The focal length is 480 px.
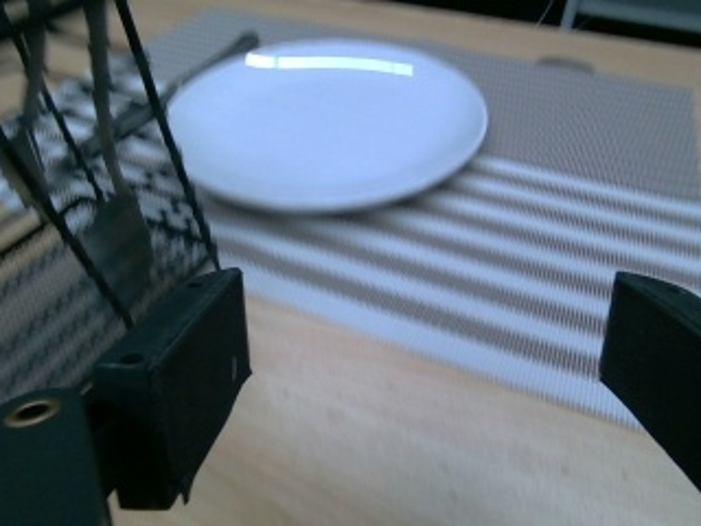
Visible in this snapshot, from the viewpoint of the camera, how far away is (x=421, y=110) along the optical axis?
30.5 cm

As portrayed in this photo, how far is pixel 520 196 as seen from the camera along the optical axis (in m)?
0.249

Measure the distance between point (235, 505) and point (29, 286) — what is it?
145mm

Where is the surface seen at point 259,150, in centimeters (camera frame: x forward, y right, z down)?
(28.0, -5.2, -6.5)

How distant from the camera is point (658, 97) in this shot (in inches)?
12.25

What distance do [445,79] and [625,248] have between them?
16.8 centimetres

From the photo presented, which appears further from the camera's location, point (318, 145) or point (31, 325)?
point (318, 145)

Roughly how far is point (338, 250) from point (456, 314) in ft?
0.211

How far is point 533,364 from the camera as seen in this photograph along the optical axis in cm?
18.1

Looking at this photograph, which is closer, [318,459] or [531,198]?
[318,459]

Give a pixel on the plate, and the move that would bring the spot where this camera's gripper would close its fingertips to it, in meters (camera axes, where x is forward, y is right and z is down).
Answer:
(329,121), offset (0.189, -0.029, -0.095)

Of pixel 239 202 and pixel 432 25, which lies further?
pixel 432 25

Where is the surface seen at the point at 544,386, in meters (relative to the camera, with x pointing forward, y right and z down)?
(0.175, 0.073, 0.047)

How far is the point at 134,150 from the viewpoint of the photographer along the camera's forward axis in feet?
0.969

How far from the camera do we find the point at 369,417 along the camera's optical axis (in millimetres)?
172

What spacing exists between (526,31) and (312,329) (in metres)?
0.340

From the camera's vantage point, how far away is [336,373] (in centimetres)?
18.4

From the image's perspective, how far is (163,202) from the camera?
25.9 centimetres
